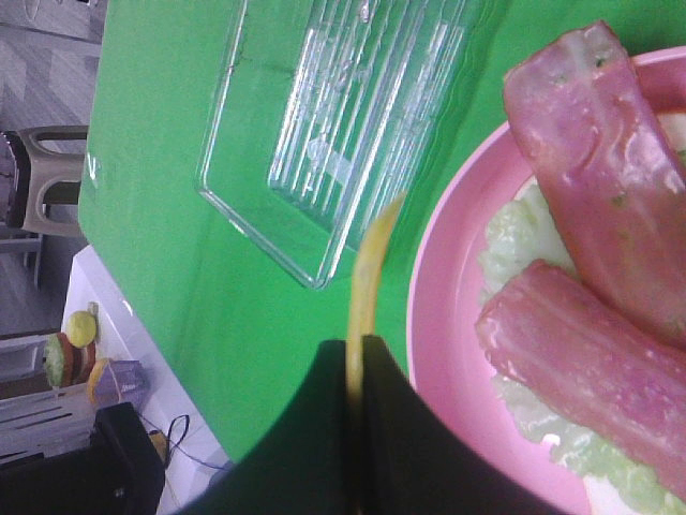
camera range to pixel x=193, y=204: 17.5 inches
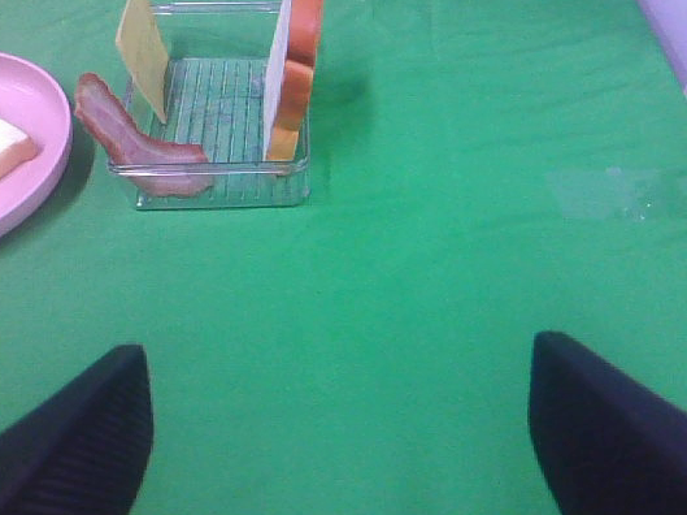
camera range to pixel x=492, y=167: 19.4 inches
